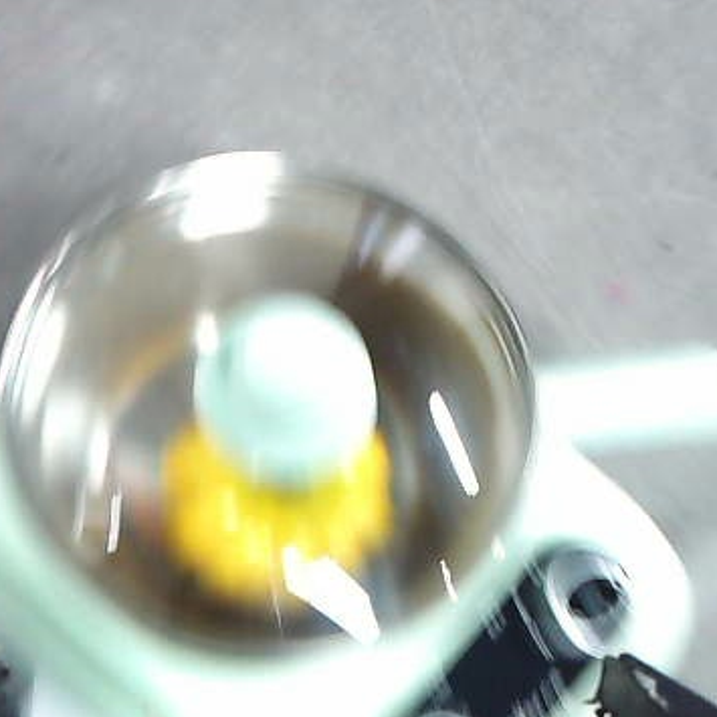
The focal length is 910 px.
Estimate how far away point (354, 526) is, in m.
0.271
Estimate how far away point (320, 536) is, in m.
0.267
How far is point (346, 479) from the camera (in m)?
0.264
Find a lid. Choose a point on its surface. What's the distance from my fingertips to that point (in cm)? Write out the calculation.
Where the fingertips would meet: at (319, 688), depth ≈ 12.3 cm
Lid: at (263, 390), depth ≈ 22.5 cm
Forward = object depth - fingertip depth = 22.5 - 12.3 = 10.2 cm
Right of the fingertips ≈ -1.3 cm
Down from the fingertips ≈ -4.9 cm
Straight-line distance = √(forward² + right² + down²) = √(10.2² + (-1.3)² + (-4.9)²) = 11.4 cm
